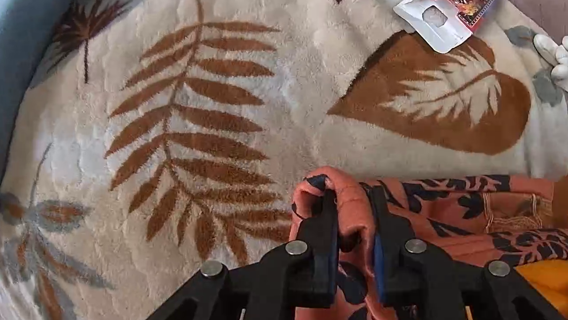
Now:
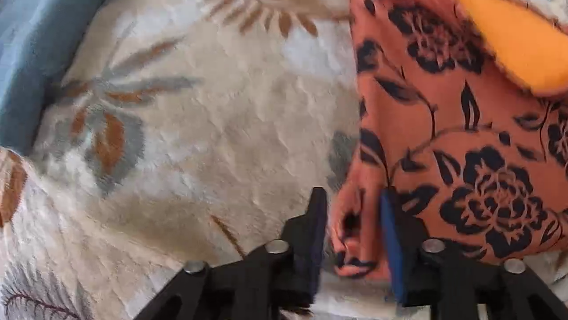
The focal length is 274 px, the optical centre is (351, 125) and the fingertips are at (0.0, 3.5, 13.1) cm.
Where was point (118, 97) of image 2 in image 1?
[46, 255]
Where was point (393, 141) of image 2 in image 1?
out of view
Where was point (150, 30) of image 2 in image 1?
[61, 171]
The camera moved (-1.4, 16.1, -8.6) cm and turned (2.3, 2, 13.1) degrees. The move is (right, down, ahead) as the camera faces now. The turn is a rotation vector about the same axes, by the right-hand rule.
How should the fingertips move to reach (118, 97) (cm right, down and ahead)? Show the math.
Same point in image 1: (46, 255)
Lens distortion: too large to triangulate
Depth ≈ 15.0 cm
Right of the camera ≈ -17.5 cm
Down from the camera ≈ -2.1 cm
From the fingertips = (right, down, depth) - fingertips = (-17.5, -2.1, 15.0) - (0.0, 3.5, 13.1) = (-17.5, -5.6, 1.9) cm
Between the fingers? no
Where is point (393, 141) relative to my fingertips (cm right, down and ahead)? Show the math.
Same point in image 1: out of view, so can't triangulate
Depth ≈ 14.8 cm
Right of the camera = (x - centre x) × depth / focal length = (393 - 351) × 14.8 / 274 = 2.3 cm
Down from the camera = (y - centre y) × depth / focal length = (141 - 125) × 14.8 / 274 = 0.9 cm
From the fingertips = (right, down, depth) - fingertips = (2.3, 0.9, 14.8) - (0.0, 3.5, 13.1) = (2.3, -2.6, 1.7) cm
Between the fingers? no
